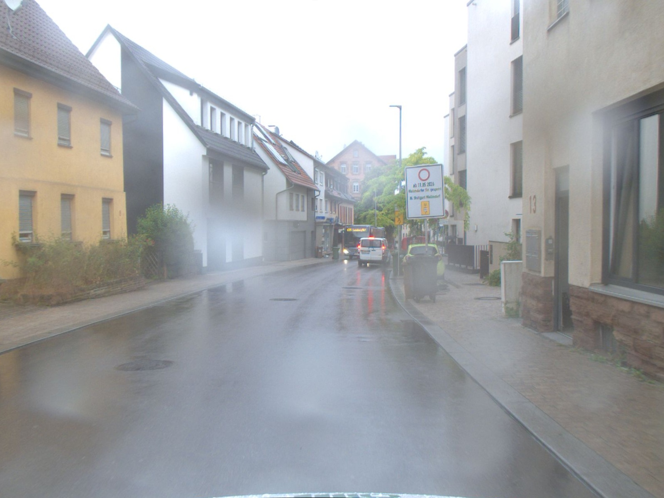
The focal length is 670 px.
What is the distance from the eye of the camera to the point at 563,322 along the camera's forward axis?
11261 millimetres

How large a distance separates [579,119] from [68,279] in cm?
1299

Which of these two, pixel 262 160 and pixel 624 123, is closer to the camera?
pixel 624 123

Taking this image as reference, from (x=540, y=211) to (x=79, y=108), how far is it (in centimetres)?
1418

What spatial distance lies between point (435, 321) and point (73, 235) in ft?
37.3

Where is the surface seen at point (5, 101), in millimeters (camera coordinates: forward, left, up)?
(16018, 7933, 3405)

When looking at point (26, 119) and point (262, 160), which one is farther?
point (262, 160)

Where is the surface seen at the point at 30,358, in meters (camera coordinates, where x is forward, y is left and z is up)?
(16.35, 7.45, -2.59)

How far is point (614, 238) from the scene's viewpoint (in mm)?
9263

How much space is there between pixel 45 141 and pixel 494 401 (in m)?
15.1

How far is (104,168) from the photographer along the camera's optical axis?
70.2ft

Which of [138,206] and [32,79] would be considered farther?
[138,206]

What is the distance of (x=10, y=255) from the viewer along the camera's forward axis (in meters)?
16.1

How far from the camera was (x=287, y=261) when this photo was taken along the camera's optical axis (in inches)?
1936

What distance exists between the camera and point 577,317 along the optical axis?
32.8ft

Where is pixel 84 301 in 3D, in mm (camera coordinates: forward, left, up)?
(17366, 6497, -1323)

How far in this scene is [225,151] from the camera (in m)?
33.7

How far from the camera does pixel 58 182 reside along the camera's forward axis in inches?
729

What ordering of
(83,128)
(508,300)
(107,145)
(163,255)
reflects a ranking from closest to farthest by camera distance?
(508,300)
(83,128)
(107,145)
(163,255)

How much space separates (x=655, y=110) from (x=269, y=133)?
54379 millimetres

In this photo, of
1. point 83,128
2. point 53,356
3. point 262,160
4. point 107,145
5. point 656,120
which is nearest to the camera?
point 656,120

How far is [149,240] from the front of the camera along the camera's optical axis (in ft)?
88.0

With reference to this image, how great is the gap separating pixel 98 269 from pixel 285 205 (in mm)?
31586
